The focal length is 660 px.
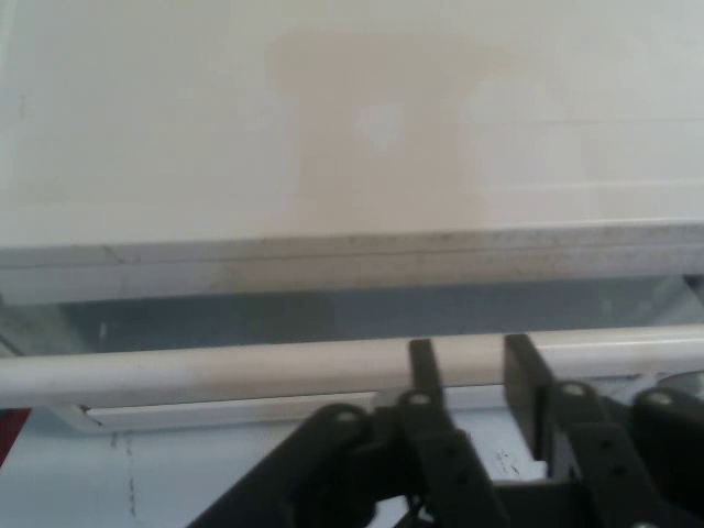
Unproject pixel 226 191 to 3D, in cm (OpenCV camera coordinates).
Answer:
(-5.3, -3.0, 27.9)

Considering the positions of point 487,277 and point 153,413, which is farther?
point 153,413

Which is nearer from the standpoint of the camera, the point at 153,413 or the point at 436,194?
the point at 436,194

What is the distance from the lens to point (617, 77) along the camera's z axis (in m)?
0.320

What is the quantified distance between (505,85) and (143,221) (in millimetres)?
176

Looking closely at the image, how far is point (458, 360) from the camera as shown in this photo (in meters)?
0.270

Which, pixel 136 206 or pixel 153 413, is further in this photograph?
pixel 153 413

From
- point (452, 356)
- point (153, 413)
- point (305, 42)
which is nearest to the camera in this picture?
point (452, 356)

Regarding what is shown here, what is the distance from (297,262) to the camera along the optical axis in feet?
0.936

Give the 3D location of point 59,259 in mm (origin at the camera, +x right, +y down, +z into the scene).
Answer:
(-118, -2, 270)

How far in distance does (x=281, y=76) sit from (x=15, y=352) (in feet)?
0.591

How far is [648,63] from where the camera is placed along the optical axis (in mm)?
325

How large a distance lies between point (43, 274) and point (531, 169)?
212mm

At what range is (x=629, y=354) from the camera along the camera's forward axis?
275mm

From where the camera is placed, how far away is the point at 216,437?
52.9cm

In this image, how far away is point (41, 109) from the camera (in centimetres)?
29.2

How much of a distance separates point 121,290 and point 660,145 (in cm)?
24.8

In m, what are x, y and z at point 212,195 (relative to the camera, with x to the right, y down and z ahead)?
(-0.058, -0.028, 0.278)

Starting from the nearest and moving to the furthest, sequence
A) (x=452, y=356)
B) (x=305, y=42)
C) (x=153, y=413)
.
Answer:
1. (x=452, y=356)
2. (x=305, y=42)
3. (x=153, y=413)

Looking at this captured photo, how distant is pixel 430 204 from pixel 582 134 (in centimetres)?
8.1

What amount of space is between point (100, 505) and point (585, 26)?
0.458m

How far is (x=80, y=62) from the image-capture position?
1.002 feet

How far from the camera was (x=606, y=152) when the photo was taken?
299mm
